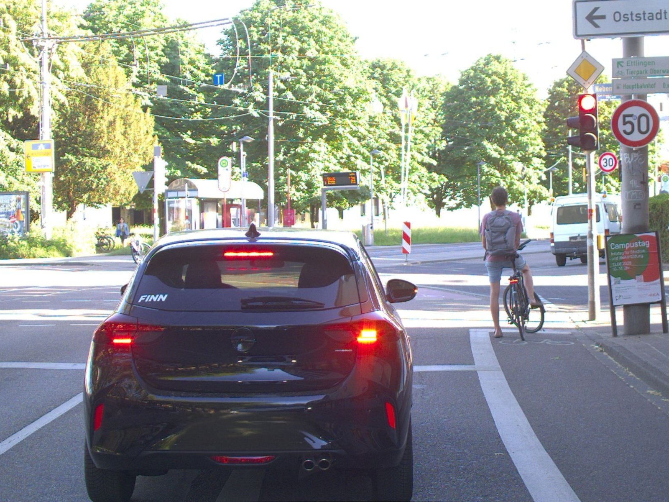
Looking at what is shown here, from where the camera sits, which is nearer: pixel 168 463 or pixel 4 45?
pixel 168 463

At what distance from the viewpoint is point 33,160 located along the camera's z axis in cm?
6056

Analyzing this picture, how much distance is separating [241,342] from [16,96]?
53.7 meters

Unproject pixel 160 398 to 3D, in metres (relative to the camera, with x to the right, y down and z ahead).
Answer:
(-0.84, 0.71, 6.93)

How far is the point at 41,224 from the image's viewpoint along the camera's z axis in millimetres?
56209

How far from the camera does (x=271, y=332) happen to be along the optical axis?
6.92 meters

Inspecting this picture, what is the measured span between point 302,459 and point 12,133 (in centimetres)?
5567

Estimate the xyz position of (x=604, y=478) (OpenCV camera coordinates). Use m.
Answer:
(1.59, 1.33, 8.45)

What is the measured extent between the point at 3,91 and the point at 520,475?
171 feet

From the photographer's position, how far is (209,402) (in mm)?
6935

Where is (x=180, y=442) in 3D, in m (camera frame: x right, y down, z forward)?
(-0.75, 0.93, 6.98)

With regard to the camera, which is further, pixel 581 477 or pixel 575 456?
pixel 575 456

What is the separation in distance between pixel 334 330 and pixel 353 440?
0.54 metres

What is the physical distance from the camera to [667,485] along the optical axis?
821 centimetres

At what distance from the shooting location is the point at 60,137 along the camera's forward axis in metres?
55.2

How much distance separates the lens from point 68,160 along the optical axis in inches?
2158

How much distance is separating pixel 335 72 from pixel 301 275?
2741 inches

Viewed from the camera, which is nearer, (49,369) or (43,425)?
(43,425)

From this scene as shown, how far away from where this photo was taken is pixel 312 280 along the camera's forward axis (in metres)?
7.29

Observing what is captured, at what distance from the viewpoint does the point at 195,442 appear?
6736mm

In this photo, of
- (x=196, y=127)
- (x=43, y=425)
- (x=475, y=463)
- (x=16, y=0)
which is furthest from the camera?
(x=196, y=127)

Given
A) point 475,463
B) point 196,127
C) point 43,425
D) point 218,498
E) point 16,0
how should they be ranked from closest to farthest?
1. point 218,498
2. point 475,463
3. point 43,425
4. point 16,0
5. point 196,127

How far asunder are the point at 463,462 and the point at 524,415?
2.13 meters
